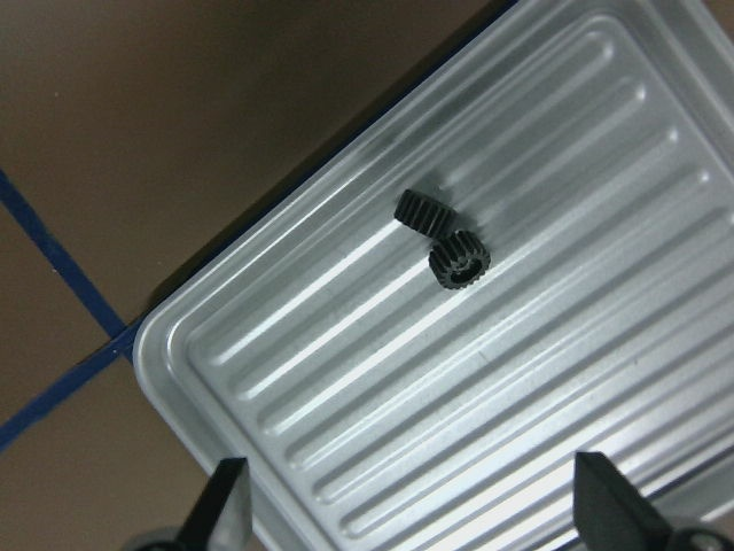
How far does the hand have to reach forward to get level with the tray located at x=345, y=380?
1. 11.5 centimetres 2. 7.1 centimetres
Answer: 2.
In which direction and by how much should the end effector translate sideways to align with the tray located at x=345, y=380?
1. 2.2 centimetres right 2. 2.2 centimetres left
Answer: 2.
